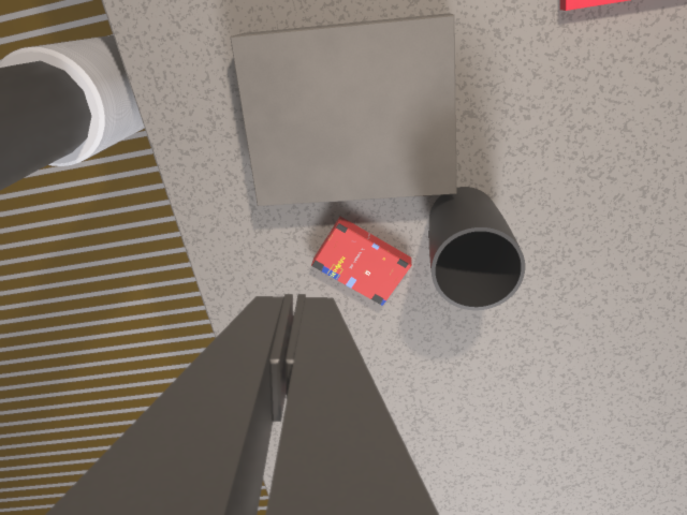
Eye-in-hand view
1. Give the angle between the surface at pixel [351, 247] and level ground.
~0°
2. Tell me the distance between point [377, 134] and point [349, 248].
~4.0 inches
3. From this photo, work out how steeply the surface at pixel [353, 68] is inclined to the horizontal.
~0°
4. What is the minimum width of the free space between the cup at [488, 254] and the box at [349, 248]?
~1.0 inches
